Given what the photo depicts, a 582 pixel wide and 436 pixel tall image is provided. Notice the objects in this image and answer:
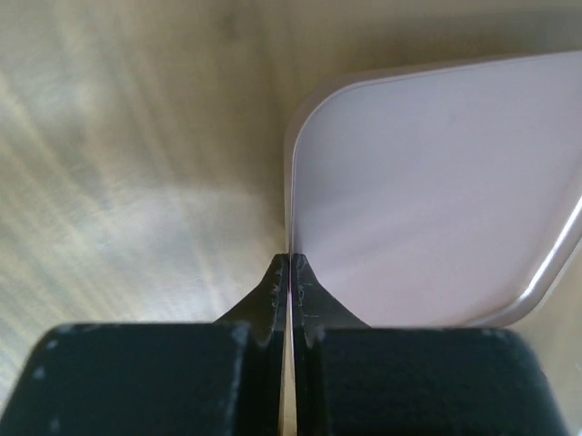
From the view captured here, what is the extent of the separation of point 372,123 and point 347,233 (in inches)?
2.13

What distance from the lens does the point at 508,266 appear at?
236 mm

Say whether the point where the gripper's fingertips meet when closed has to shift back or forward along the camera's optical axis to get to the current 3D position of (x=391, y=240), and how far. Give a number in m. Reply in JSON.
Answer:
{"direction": "forward", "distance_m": 0.034}

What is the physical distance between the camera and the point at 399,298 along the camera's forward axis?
21.7cm

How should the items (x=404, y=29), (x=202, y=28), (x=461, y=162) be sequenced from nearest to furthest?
1. (x=202, y=28)
2. (x=404, y=29)
3. (x=461, y=162)

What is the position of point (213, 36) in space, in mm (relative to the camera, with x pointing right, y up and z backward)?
(-30, 68, -131)

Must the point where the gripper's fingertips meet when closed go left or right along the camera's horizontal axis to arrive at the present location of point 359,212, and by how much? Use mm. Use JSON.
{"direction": "right", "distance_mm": 32}

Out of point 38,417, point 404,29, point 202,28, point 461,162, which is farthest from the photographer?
point 461,162

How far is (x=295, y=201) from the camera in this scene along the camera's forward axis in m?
0.15

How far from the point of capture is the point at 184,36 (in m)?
0.13

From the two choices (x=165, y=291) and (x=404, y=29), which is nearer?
(x=404, y=29)

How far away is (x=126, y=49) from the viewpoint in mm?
125

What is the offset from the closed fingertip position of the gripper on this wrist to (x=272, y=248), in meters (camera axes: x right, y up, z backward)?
(-0.010, 0.003, -0.042)

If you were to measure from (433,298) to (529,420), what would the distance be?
0.21m

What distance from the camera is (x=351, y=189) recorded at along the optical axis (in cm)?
15.5

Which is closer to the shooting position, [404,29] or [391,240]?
[404,29]

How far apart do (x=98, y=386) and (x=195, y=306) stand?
0.17 meters

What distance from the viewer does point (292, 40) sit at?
0.459 ft

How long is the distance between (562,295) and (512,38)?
260 millimetres

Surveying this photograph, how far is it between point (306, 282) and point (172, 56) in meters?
0.10

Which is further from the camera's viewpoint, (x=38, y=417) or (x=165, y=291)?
(x=165, y=291)

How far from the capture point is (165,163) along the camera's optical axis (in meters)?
0.15

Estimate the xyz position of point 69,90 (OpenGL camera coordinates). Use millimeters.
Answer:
(-81, 47, -126)

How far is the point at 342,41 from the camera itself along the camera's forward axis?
146 mm

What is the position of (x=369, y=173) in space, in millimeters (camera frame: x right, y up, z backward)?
(33, 21, -154)

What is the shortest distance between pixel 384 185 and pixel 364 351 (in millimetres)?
136

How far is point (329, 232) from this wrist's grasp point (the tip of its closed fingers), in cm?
2.7
